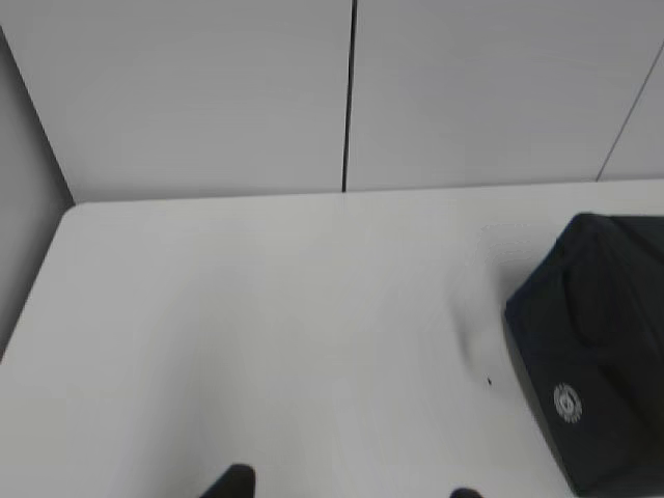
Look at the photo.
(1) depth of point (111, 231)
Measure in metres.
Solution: 0.711 metres.
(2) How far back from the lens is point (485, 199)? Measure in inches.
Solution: 29.5 inches.
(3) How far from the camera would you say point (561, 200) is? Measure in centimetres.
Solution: 74.6 centimetres.
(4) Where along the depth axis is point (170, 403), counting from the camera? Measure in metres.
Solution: 0.562 metres.
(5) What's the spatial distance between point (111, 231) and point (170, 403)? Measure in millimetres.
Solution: 274 millimetres.
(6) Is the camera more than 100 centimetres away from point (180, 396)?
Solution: No.
